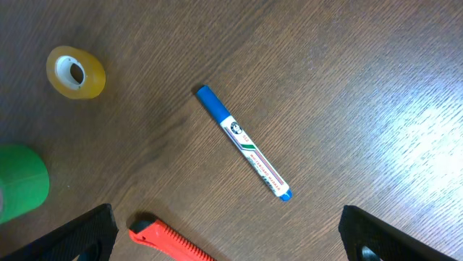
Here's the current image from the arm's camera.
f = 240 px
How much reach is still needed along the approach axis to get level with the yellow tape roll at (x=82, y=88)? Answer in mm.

169 mm more.

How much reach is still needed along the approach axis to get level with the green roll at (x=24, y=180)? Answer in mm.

142 mm more.

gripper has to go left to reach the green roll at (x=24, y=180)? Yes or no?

Yes

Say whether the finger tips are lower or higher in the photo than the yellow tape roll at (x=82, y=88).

In the photo, the finger tips appear lower than the yellow tape roll at (x=82, y=88).

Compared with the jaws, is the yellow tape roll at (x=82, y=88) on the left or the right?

Hmm, left.

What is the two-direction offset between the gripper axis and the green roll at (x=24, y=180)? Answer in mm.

Shift 232 mm left and 91 mm down.

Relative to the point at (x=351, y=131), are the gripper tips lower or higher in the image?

In the image, the gripper tips appear lower than the point at (x=351, y=131).

